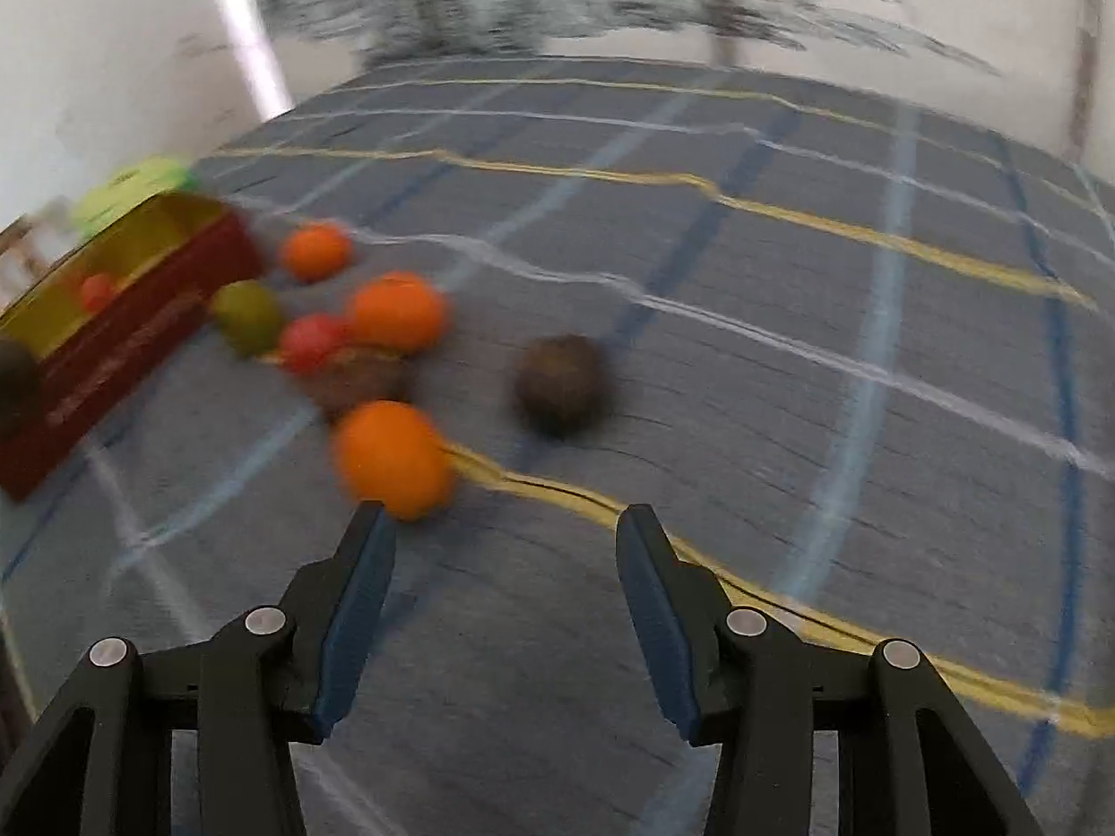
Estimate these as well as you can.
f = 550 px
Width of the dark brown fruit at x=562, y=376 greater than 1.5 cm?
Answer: yes
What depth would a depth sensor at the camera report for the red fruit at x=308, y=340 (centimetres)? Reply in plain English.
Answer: That's 22.5 cm.
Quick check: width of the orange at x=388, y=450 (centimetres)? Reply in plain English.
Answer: My estimate is 3.4 cm.
